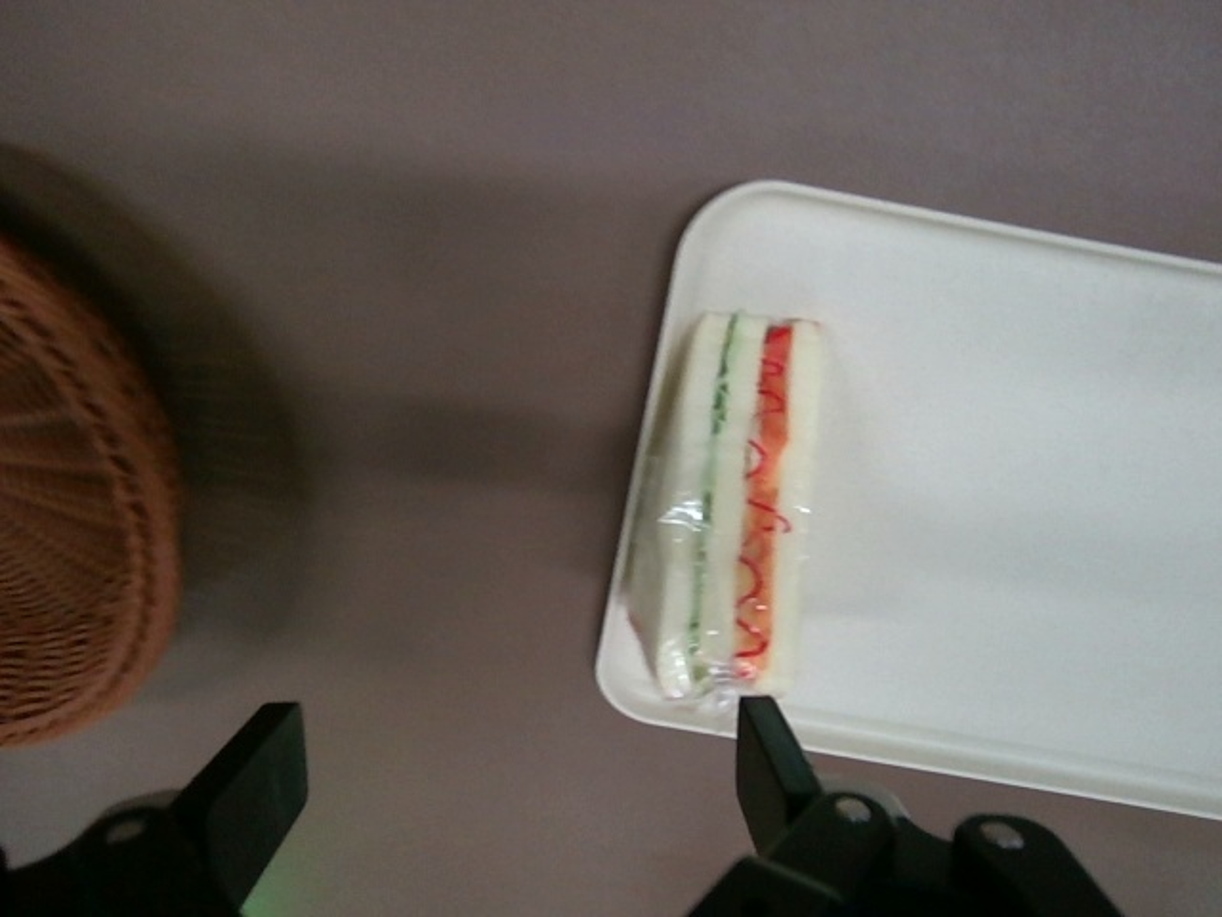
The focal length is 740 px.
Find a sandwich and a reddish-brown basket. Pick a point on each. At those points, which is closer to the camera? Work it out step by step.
Sandwich: at (743, 507), depth ≈ 27.0 cm
Reddish-brown basket: at (77, 535), depth ≈ 35.3 cm
Comparison: 27.0 < 35.3
Answer: sandwich
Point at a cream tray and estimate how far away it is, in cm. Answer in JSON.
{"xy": [995, 459], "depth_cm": 31.7}
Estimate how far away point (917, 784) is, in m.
0.403
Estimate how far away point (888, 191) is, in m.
0.277
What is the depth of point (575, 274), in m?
0.299
